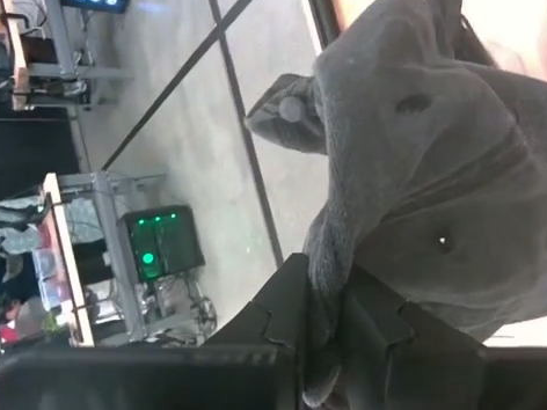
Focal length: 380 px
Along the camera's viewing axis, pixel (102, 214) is 2.776 metres out.
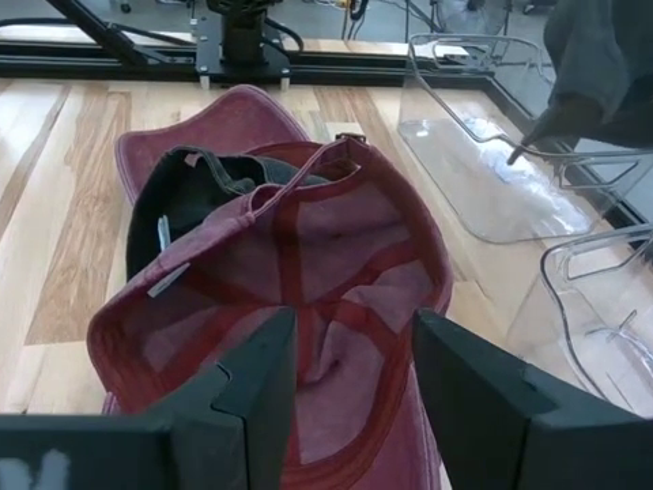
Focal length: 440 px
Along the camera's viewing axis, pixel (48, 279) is 0.327 metres out.
